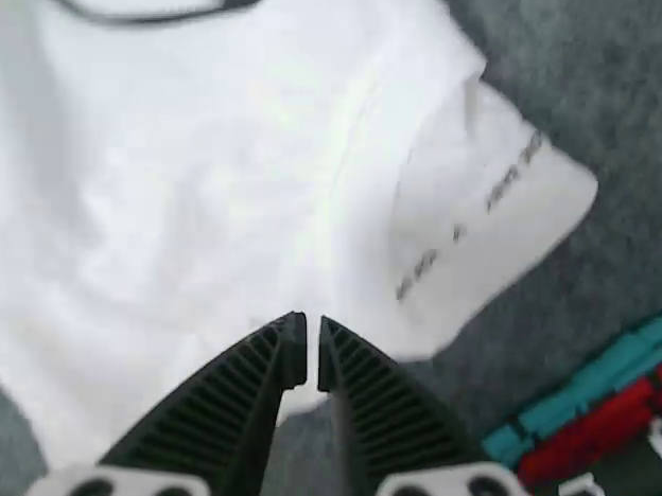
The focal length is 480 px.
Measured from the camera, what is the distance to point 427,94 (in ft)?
0.533

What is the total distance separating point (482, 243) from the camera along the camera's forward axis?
7.10 inches

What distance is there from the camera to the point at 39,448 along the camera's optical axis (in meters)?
0.196

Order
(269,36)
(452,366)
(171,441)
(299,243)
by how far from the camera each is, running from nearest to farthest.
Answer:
(171,441) < (269,36) < (299,243) < (452,366)

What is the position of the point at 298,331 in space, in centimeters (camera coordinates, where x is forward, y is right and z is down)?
(12.7, -0.9, 2.2)

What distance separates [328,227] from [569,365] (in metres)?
0.119

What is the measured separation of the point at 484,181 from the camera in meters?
0.173

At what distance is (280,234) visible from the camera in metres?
0.174

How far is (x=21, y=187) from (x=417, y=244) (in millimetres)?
139

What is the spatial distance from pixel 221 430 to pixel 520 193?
0.136 metres

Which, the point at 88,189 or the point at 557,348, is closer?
the point at 88,189

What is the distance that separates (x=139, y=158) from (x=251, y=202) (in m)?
0.040

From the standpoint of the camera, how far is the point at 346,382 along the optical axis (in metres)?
0.103

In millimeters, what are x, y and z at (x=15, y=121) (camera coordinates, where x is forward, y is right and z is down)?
(157, -102, -41)

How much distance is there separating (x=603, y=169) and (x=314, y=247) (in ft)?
0.361

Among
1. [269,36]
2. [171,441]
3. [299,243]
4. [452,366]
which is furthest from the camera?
[452,366]

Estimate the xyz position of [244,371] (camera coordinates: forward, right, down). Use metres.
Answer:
(0.106, -0.019, 0.027)

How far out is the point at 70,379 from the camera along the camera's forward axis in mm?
187

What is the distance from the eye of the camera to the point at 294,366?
122 mm

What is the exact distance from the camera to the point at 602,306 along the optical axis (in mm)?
192

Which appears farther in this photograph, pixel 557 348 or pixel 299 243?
pixel 557 348

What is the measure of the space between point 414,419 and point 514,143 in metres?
0.116

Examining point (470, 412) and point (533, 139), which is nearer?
point (533, 139)
